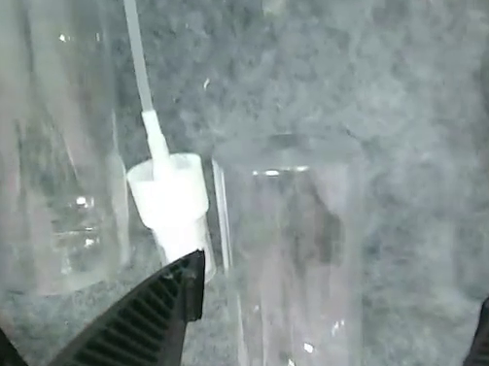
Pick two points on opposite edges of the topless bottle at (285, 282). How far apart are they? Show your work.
True size ≈ 5.1 cm
Endpoints: (226, 289), (360, 274)
Apparent size = √((360 − 226)² + (289 − 274)²) = 135 px
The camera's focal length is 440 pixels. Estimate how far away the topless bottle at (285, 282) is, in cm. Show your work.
Distance from the camera = focal length × true size ÷ apparent size = 440 × 5.1 ÷ 135 = 16.6 cm
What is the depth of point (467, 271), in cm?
16.4
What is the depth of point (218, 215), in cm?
15.6
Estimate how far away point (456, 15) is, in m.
0.134
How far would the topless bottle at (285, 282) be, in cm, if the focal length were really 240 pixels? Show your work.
Distance from the camera = focal length × true size ÷ apparent size = 240 × 5.1 ÷ 135 = 9.1 cm
